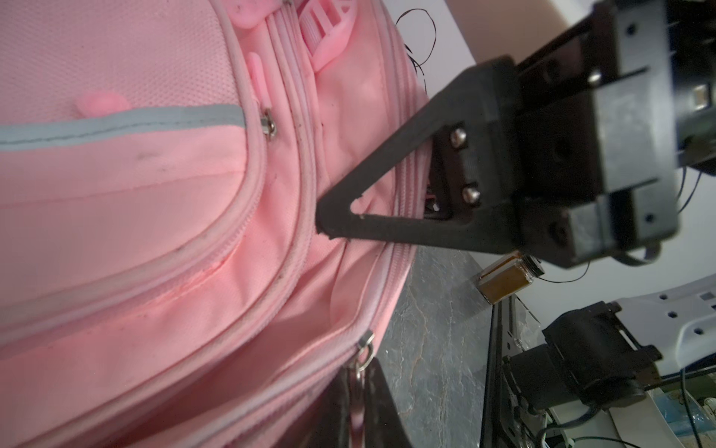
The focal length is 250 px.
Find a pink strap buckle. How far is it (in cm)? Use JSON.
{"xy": [326, 19], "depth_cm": 12.7}
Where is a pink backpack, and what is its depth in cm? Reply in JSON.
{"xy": [187, 314], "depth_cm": 7.6}
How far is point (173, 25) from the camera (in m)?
0.094
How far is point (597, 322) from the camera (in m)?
0.283
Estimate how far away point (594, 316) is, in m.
0.288
